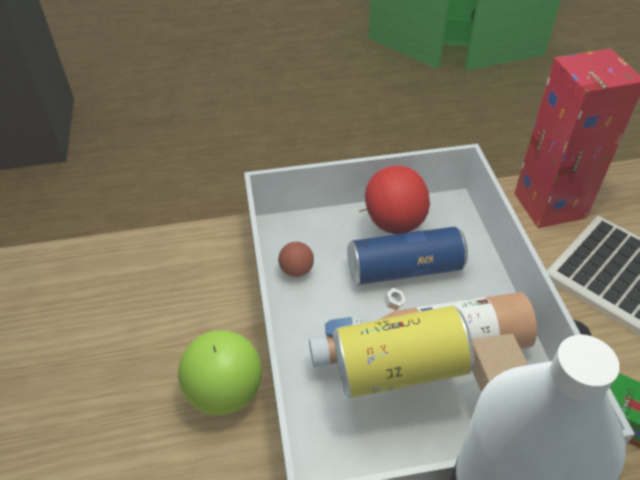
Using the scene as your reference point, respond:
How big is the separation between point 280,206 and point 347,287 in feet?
0.497

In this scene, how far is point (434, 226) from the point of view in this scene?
31.99 inches

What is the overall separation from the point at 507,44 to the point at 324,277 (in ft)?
5.906

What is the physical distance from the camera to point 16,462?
611 millimetres

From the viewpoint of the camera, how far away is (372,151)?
198.8 cm

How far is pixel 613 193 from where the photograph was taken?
0.855 metres

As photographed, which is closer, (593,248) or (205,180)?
(593,248)

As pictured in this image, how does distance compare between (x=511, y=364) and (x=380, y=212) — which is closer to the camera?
(x=511, y=364)

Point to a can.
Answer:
(407, 255)

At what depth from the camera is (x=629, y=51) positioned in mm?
2363

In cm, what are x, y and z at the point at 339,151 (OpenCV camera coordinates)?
(6.1, -27.9, 199.0)

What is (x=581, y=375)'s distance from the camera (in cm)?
31.8

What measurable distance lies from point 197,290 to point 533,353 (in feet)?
1.271

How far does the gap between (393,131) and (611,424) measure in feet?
5.801

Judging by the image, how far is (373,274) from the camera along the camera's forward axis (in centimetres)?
71.8

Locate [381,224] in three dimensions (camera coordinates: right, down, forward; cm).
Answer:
(7.2, -1.8, 73.7)

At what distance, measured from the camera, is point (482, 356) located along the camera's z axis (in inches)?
23.26

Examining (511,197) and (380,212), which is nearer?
(380,212)
